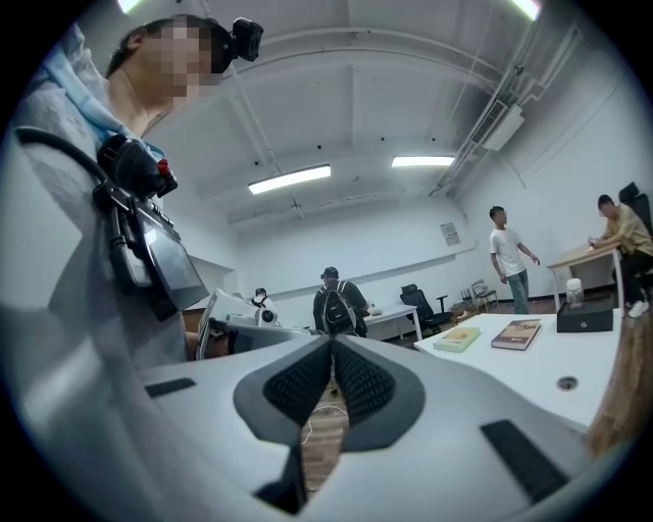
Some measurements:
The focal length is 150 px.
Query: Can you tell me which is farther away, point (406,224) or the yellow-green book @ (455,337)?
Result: point (406,224)
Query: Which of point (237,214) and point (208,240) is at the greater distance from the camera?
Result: point (237,214)
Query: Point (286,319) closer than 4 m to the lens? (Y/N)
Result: Y
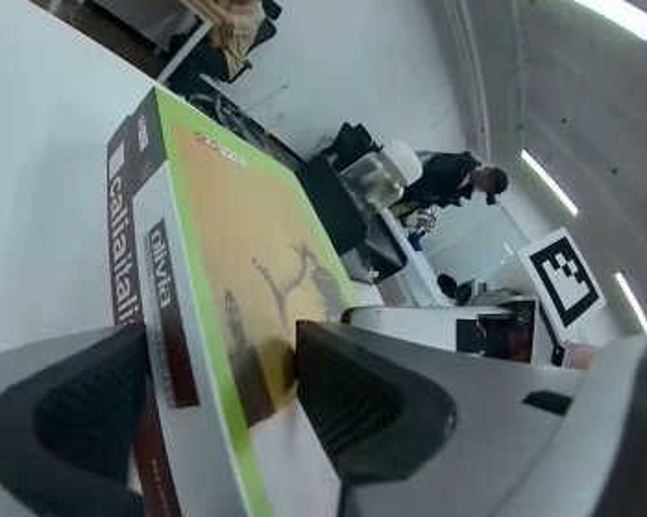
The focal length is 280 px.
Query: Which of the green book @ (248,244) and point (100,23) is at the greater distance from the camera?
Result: point (100,23)
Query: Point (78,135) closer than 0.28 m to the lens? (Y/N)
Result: Y
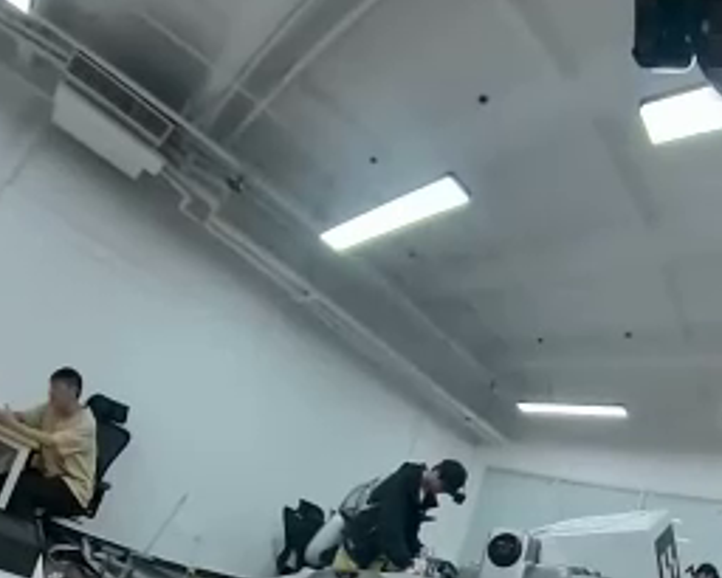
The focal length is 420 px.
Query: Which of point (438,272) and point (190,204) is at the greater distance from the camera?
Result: point (438,272)
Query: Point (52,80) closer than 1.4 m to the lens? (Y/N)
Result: N
